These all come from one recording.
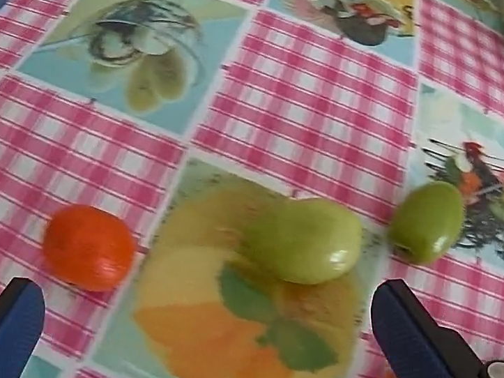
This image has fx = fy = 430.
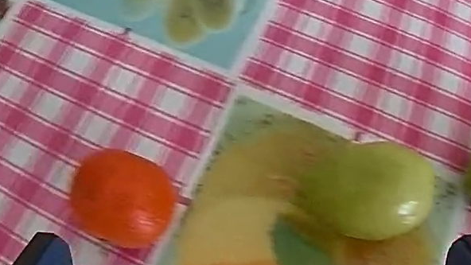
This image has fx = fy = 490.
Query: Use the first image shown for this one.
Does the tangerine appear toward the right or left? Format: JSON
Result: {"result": "left"}
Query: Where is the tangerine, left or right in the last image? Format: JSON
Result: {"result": "left"}
